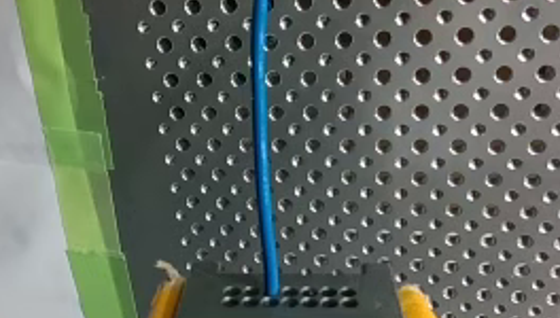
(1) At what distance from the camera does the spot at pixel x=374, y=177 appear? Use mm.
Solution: 359
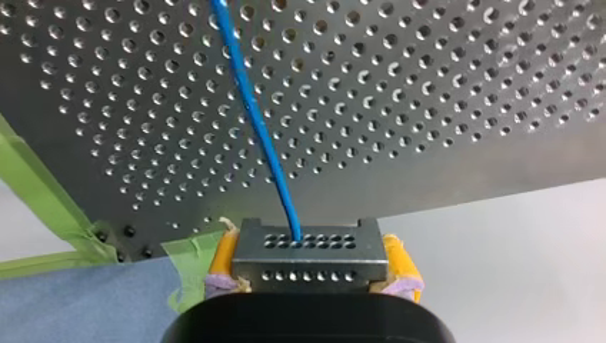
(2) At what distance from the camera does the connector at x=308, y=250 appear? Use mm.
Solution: 104
